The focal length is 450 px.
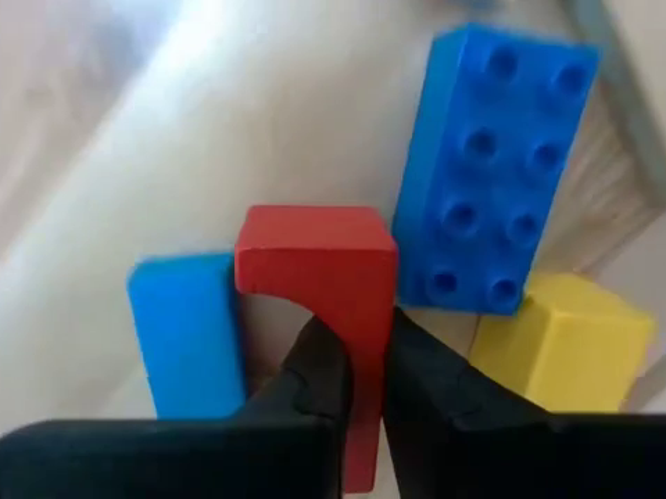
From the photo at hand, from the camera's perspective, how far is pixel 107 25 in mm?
97

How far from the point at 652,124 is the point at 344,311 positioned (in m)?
0.091

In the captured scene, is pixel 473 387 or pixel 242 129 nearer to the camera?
pixel 473 387

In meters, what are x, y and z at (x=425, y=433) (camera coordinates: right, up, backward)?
(0.014, -0.027, -0.067)

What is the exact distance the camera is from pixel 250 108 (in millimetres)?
108

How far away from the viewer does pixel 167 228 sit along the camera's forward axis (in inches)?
4.45

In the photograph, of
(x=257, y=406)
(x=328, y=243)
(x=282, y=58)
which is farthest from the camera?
(x=282, y=58)

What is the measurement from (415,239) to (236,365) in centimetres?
5.1

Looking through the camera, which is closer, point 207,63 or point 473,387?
point 473,387

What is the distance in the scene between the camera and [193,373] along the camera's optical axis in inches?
4.12

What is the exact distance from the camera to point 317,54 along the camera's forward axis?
0.106 meters

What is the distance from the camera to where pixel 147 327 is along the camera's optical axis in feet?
0.331

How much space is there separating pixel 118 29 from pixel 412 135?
0.239ft

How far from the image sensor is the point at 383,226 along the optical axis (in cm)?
9.5

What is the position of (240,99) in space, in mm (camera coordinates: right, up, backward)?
(-22, 36, -106)

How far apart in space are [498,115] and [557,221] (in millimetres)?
50

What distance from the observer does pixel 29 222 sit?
107 mm

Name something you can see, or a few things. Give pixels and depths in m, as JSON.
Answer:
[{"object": "light blue block", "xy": [190, 333], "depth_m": 0.102}, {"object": "long studded blue brick", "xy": [494, 165], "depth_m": 0.100}, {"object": "yellow block", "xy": [564, 340], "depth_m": 0.109}, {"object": "red block", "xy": [315, 270], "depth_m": 0.082}]
